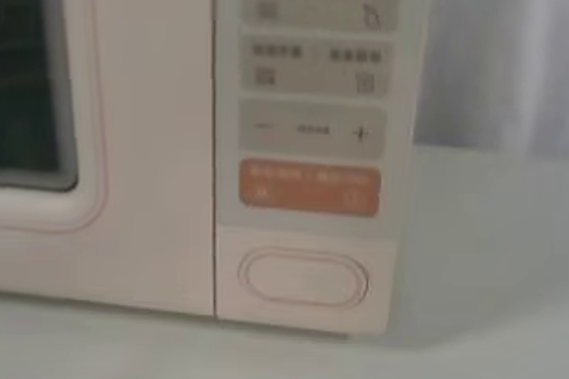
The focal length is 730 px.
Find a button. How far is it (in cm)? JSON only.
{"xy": [337, 190], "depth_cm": 30.2}
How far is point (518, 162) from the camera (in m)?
0.532
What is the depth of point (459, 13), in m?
0.582
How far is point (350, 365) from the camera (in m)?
0.339
